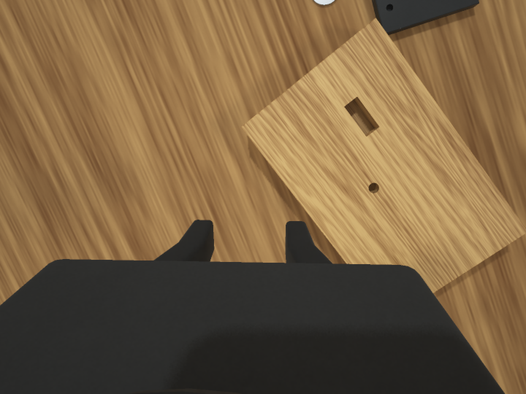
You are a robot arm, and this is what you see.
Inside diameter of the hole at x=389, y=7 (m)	0.005
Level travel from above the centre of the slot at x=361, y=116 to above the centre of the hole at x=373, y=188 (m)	0.049
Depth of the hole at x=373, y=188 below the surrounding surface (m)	0.009
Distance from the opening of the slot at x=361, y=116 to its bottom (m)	0.013
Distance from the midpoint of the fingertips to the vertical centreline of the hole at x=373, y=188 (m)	0.076
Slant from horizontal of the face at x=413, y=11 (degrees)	0
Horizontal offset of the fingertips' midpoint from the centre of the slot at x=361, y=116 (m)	0.088
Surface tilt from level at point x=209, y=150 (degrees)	0
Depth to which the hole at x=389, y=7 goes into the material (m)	0.004
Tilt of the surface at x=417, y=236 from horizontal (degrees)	0
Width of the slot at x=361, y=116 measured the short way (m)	0.011
